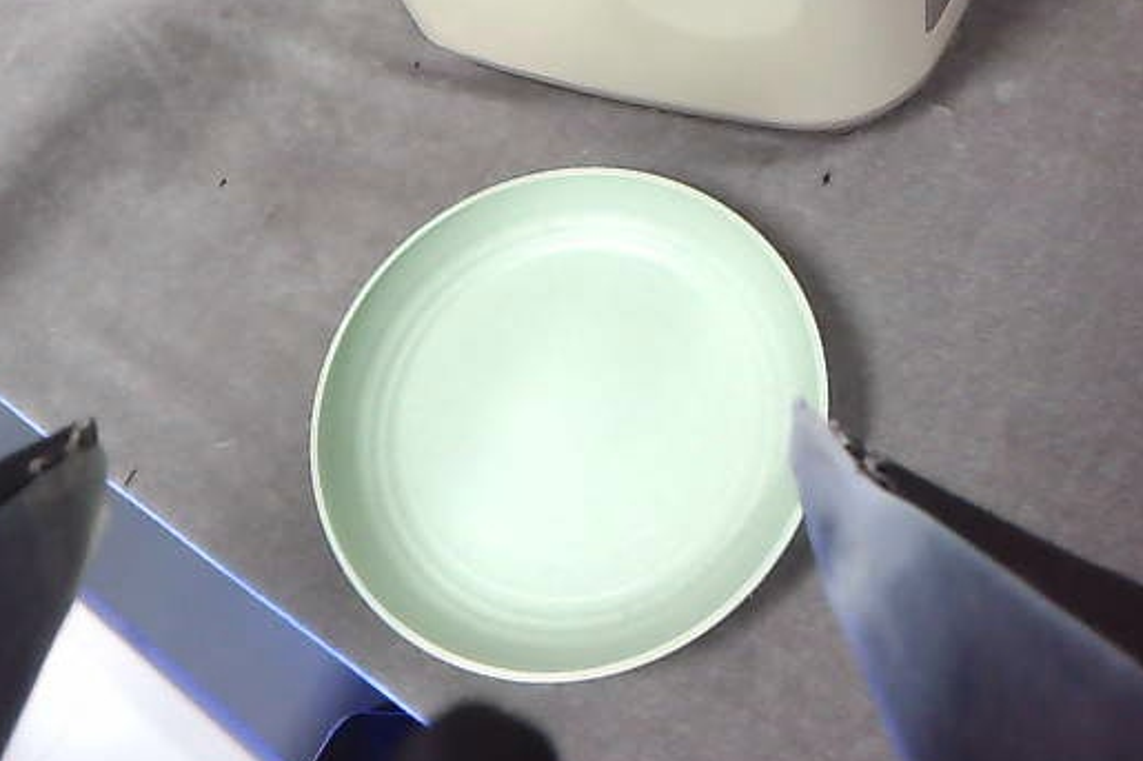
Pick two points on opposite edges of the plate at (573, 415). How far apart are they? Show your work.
Actual size ≈ 20.2 cm
Edge pixels: (500, 680), (629, 170)
Size in the image = √((629 − 500)² + (680 − 170)²) = 526 px
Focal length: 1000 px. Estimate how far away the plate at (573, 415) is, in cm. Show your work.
Depth = focal length × actual size ÷ size in the image = 1000 × 20.2 ÷ 526 = 38.4 cm
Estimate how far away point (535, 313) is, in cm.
41.7
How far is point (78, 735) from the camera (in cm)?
41.3
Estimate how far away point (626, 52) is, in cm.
40.2
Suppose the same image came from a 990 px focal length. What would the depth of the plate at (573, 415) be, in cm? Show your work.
Depth = focal length × actual size ÷ size in the image = 990 × 20.2 ÷ 526 = 38.0 cm
